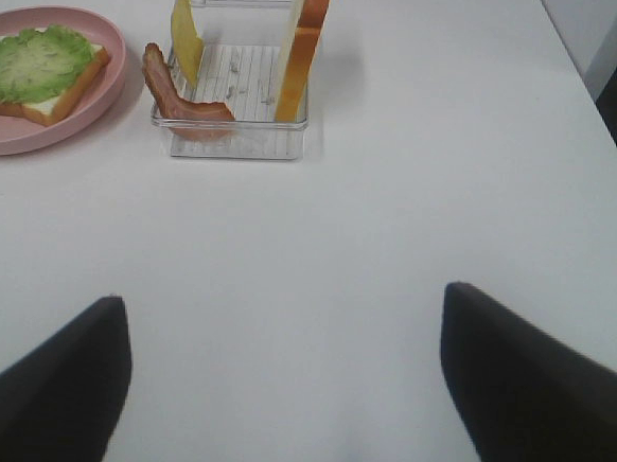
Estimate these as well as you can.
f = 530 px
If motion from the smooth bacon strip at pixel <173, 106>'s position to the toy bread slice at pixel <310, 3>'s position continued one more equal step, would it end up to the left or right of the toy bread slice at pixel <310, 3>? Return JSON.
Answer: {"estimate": "right"}
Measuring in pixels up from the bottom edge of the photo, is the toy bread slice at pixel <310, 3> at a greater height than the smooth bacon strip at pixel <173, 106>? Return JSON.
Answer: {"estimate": "yes"}
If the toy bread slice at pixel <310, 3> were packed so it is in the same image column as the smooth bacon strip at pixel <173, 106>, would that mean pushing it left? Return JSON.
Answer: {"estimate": "yes"}
